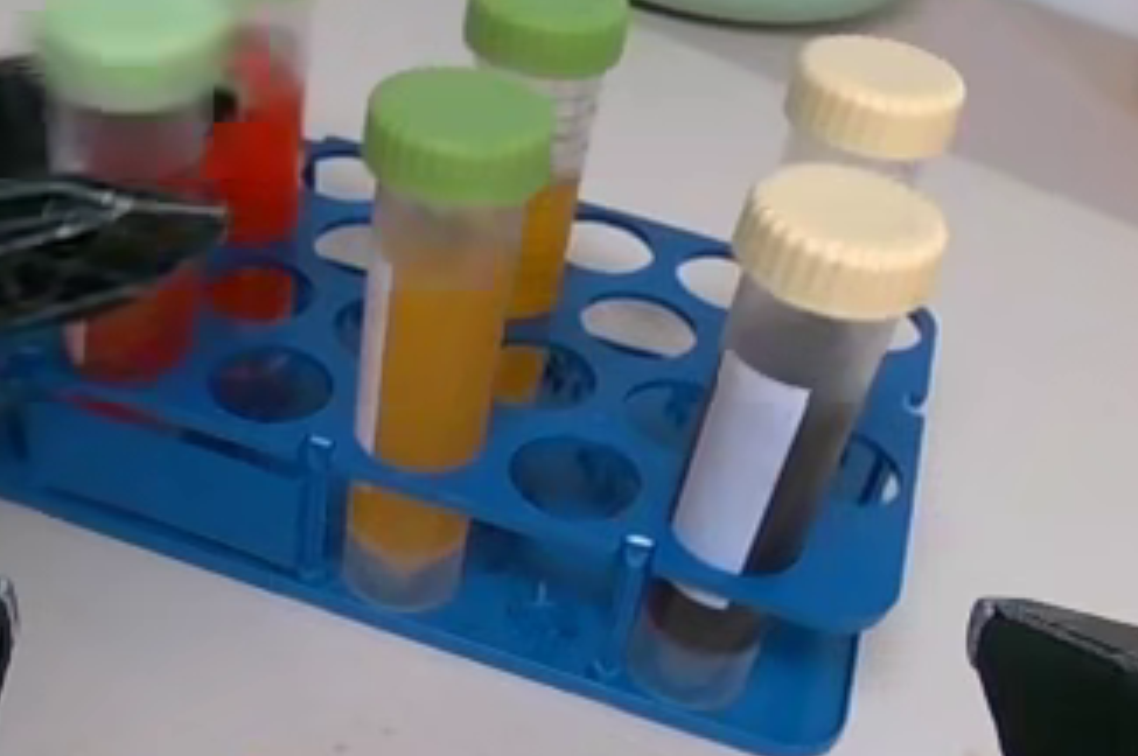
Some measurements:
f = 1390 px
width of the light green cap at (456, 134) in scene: 3.4cm
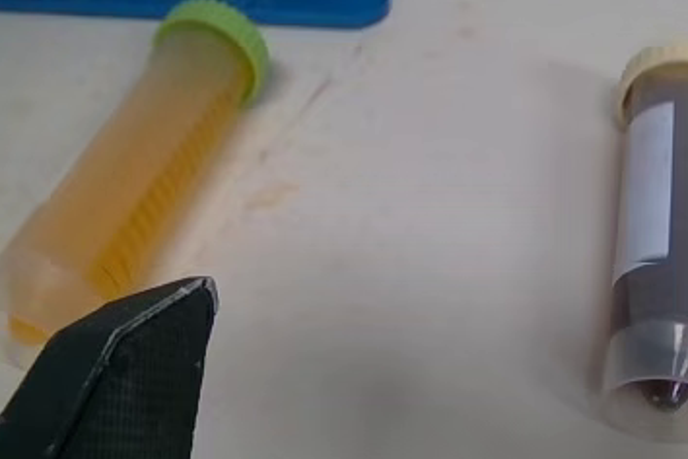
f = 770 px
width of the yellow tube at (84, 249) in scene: 3.0cm
